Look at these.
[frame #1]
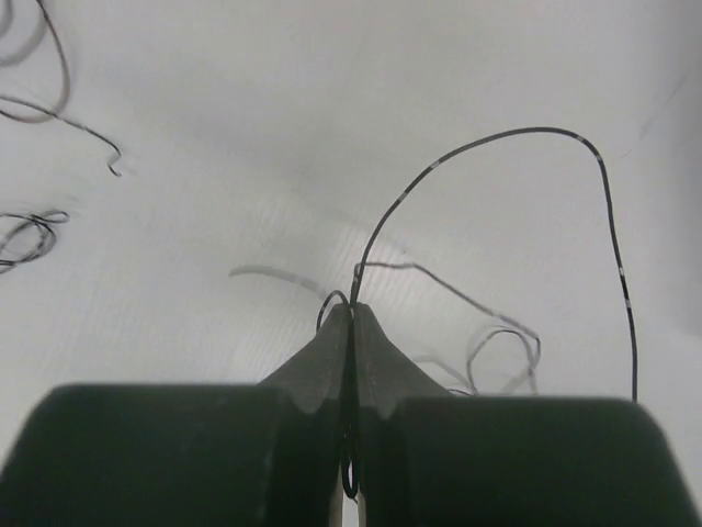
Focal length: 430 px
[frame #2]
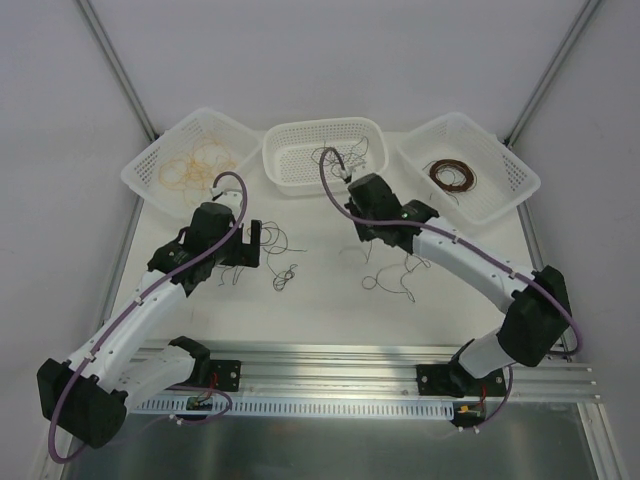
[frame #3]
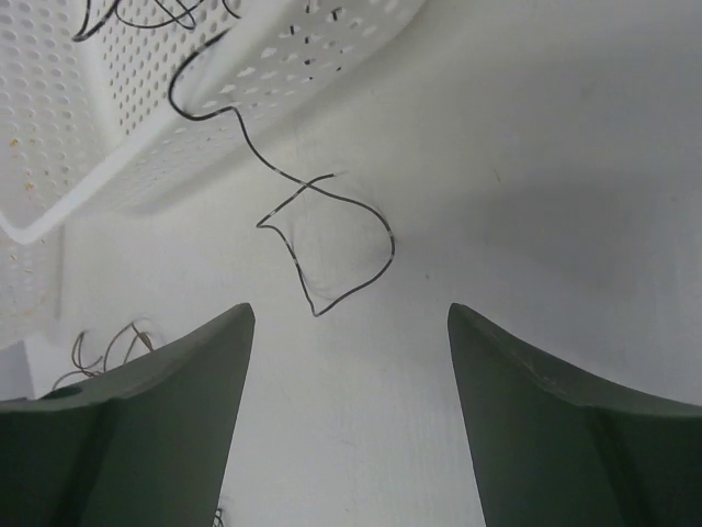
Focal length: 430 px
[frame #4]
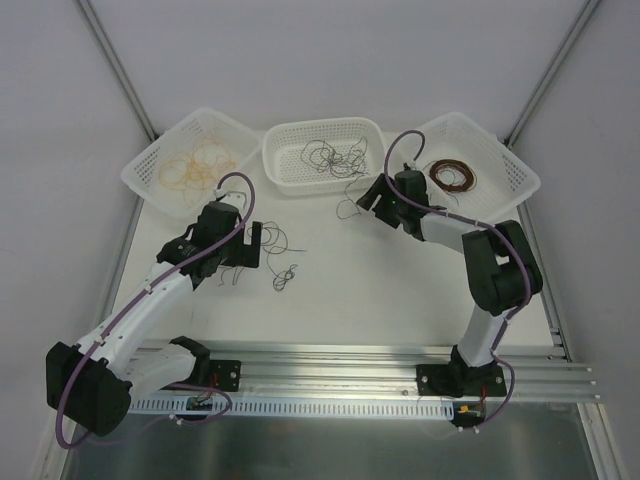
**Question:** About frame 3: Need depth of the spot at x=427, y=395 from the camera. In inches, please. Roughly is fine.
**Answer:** about 8 inches

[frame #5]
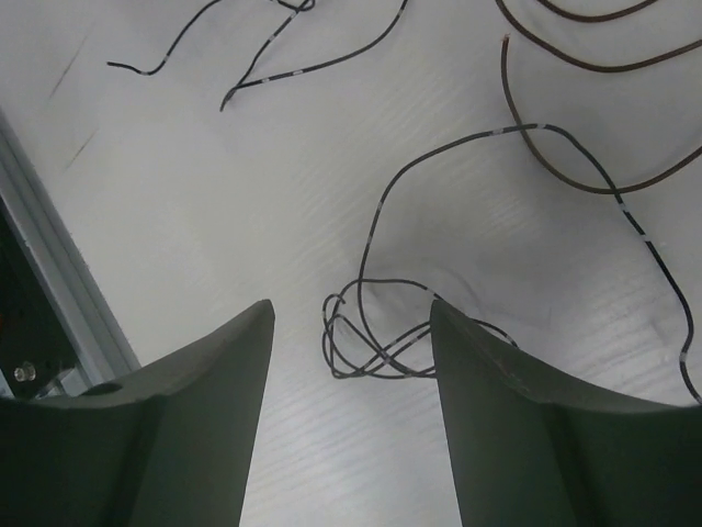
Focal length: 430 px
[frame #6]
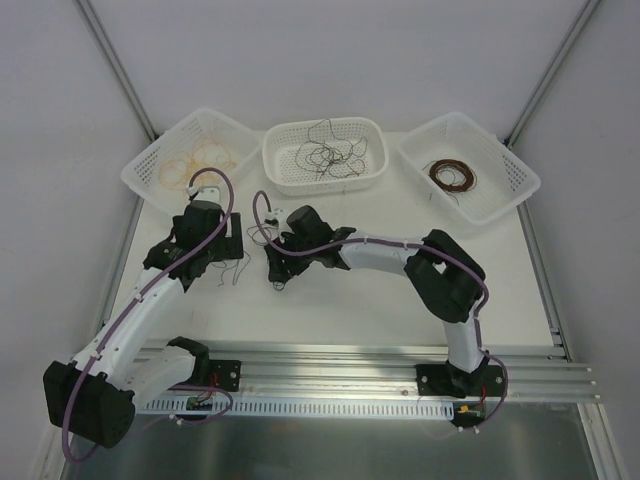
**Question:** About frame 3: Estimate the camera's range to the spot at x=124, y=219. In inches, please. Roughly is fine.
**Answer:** about 14 inches

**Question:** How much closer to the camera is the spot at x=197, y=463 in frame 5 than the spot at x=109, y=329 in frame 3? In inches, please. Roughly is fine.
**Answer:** 13 inches

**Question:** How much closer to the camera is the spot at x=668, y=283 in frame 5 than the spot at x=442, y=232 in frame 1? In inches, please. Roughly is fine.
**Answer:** 6 inches

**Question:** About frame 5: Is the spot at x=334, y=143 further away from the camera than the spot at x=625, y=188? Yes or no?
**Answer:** yes

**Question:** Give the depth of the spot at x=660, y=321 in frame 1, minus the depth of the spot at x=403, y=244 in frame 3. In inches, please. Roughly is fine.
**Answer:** 5 inches

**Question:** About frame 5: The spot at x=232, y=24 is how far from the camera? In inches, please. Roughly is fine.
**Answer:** about 8 inches

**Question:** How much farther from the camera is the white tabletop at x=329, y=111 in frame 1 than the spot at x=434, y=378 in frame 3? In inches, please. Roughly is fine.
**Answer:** 4 inches

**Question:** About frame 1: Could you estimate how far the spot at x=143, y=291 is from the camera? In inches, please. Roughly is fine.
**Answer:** about 11 inches

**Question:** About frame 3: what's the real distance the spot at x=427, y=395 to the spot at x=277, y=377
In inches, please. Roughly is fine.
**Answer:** about 4 inches

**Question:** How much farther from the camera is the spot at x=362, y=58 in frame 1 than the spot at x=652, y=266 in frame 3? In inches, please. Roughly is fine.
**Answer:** 6 inches

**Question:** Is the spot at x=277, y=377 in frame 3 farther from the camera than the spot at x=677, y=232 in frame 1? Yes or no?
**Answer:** no

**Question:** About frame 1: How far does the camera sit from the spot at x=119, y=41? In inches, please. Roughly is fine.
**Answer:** about 11 inches

